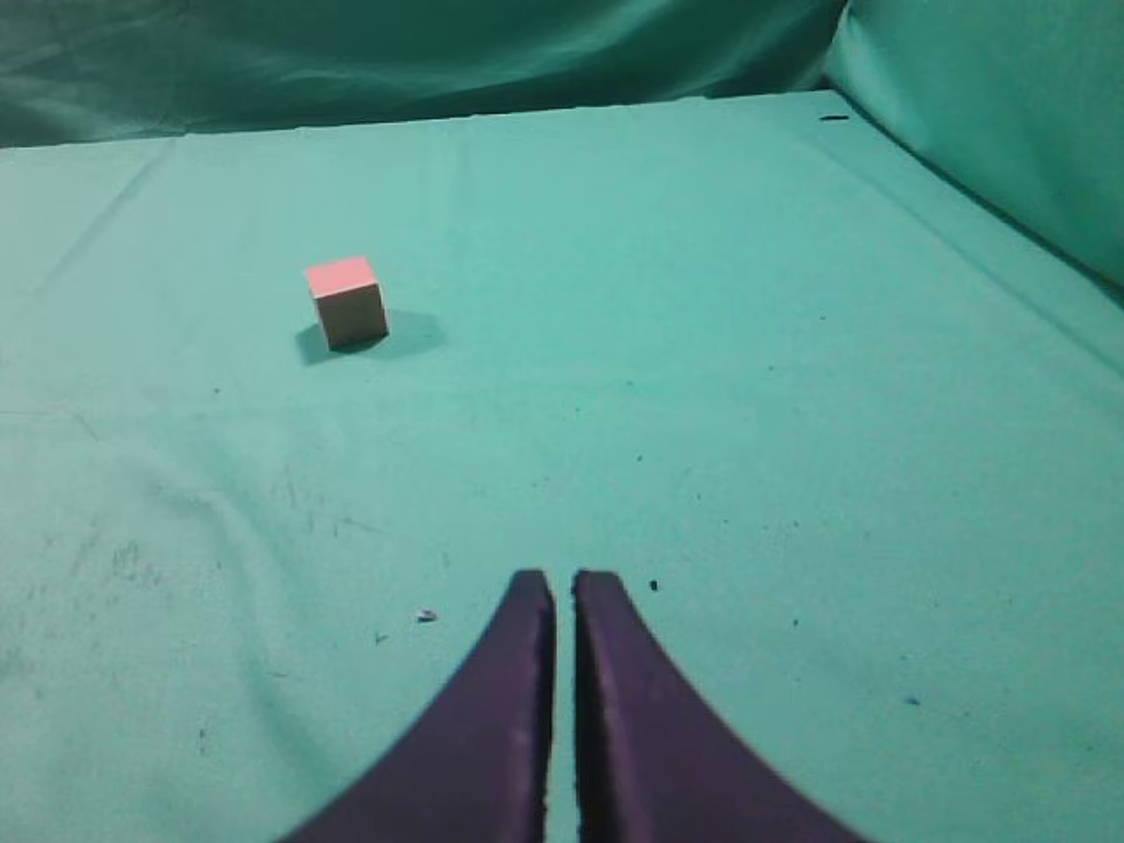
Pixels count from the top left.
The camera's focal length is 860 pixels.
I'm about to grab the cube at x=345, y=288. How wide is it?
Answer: About 0.028 metres.
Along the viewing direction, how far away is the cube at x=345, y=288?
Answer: About 0.382 metres.
